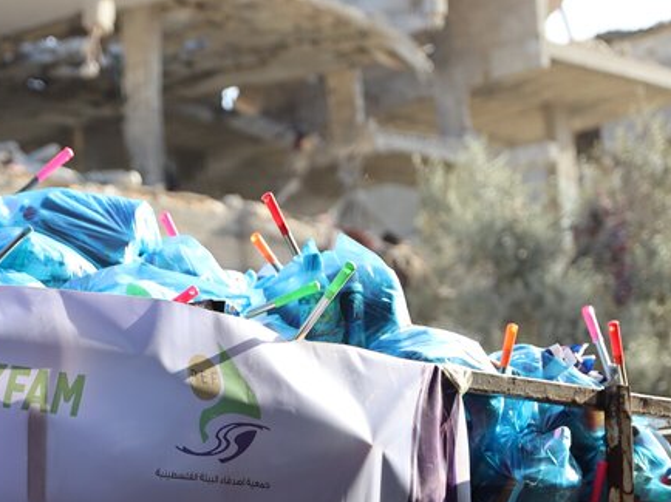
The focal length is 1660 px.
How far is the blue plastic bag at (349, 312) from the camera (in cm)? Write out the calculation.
Edges: (255, 291), (403, 291)
Physical size ≈ 31.3 cm
Size in pixels = 403 - 255 = 148 px
Depth = focal length × physical size / size in pixels = 1660 × 31.3 / 148 = 351.1 cm
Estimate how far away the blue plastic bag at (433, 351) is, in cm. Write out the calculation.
Edges: (370, 345), (496, 367)
Physical size ≈ 27.2 cm
Size in pixels = √((496 - 370)² + (367 - 345)²) = 128 px
Depth = focal length × physical size / size in pixels = 1660 × 27.2 / 128 = 352.8 cm
